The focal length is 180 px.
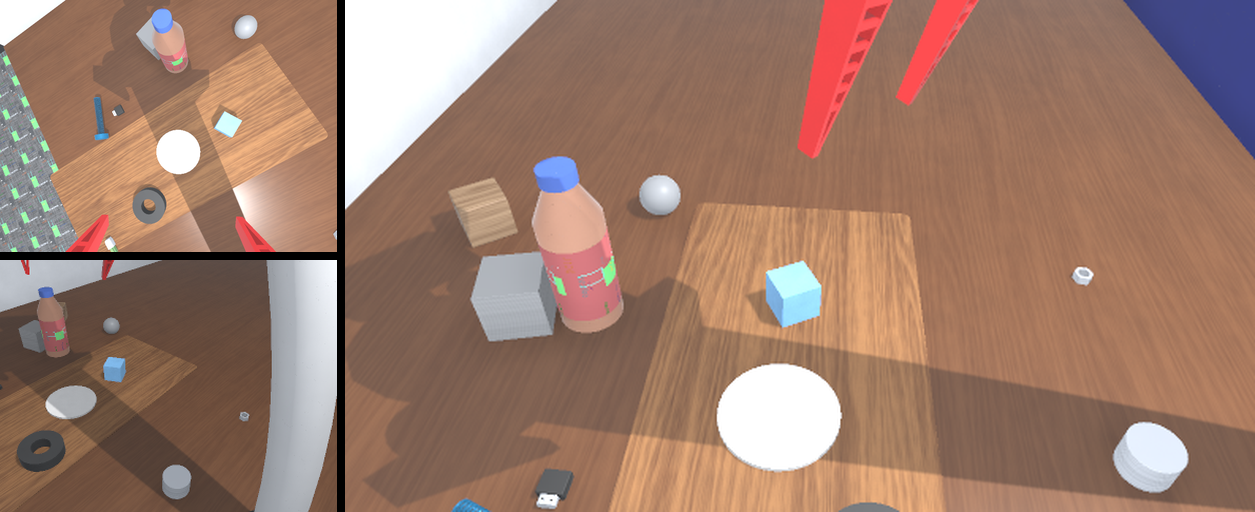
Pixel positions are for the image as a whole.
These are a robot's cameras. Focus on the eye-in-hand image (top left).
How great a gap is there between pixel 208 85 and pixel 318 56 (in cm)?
22.2

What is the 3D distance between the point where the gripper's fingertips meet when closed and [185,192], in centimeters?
26.5

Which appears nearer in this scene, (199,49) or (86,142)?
(199,49)

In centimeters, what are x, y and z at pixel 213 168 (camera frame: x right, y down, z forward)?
(9.5, 9.2, 38.8)

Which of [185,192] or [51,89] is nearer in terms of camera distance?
[185,192]

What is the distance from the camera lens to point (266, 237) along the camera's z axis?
0.364 metres

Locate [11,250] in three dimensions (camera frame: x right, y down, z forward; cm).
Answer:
(-101.1, 80.1, 116.8)

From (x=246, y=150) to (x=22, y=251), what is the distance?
1529 millimetres

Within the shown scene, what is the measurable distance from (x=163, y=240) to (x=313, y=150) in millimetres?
365

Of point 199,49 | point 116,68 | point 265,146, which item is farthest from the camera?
point 116,68

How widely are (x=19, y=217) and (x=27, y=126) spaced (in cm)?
59.5

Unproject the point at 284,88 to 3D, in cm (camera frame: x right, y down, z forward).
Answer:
(23.7, -7.8, 37.1)

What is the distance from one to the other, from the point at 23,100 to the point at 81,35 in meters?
1.055

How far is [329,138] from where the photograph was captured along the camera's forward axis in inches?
13.93

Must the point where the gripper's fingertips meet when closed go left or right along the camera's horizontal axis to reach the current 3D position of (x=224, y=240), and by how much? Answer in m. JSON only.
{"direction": "right", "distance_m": 0.114}

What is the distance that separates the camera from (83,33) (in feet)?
1.519

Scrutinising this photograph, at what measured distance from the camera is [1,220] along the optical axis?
3.916 feet

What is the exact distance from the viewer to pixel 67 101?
0.461 m

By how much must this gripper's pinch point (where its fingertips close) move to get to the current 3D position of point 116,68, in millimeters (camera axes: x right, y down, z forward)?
(-129, -214, 299)

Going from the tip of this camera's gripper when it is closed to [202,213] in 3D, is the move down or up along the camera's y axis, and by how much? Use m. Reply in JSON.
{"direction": "down", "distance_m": 0.113}

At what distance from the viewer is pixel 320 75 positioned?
362 mm

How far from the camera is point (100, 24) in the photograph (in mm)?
456

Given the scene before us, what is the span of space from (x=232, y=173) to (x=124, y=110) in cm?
28.0

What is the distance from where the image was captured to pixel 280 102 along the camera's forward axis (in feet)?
1.216

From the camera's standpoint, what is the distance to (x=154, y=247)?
403 mm

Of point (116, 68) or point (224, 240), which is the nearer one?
point (224, 240)

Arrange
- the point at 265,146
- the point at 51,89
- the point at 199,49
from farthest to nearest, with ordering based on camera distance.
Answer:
the point at 51,89
the point at 199,49
the point at 265,146
